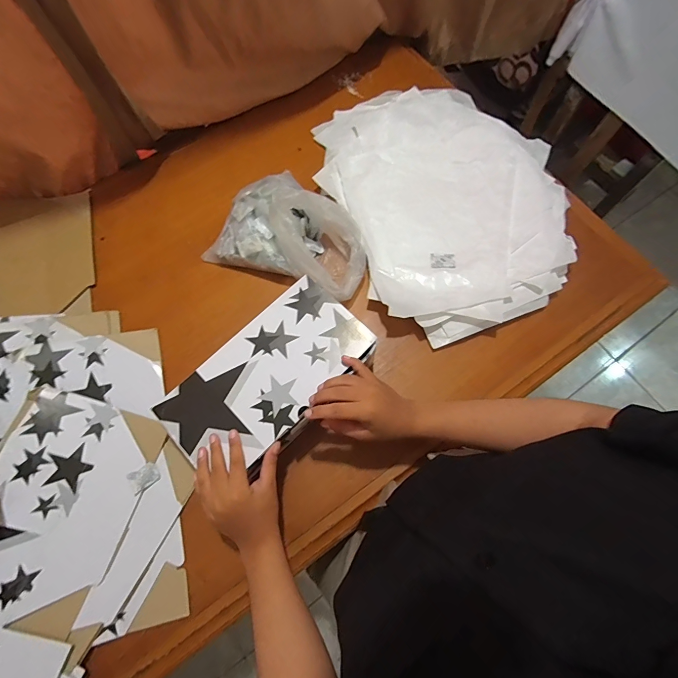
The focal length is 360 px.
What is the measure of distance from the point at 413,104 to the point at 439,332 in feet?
1.511

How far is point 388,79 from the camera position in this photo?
790 mm

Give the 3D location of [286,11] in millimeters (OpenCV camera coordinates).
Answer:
(-89, -554, 614)

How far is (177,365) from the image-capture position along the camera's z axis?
58.9cm

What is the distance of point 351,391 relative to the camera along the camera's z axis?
0.444 m

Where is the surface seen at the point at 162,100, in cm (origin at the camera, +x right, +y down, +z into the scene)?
(-31.3, -42.3, 64.4)

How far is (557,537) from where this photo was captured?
1.350ft

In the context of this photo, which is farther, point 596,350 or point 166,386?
point 596,350

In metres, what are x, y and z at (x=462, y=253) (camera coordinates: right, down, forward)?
(0.210, -0.145, 0.619)

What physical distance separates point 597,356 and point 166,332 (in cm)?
150.3

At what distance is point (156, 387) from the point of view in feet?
1.890

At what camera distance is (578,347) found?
60.3 centimetres

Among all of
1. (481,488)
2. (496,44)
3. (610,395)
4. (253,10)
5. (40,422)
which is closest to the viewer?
(481,488)

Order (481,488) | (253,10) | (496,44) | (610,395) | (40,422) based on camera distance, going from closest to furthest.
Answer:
(481,488) < (40,422) < (253,10) < (496,44) < (610,395)

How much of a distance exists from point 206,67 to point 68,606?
862mm

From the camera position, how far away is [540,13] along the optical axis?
0.871 meters

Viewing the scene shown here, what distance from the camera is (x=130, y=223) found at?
68.6 centimetres

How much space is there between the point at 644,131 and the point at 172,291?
42.66 inches

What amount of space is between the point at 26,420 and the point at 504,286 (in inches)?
29.10

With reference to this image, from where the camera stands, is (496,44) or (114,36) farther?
(496,44)

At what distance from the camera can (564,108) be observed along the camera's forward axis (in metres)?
1.380

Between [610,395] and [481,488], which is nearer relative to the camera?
[481,488]

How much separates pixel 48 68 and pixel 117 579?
719 millimetres
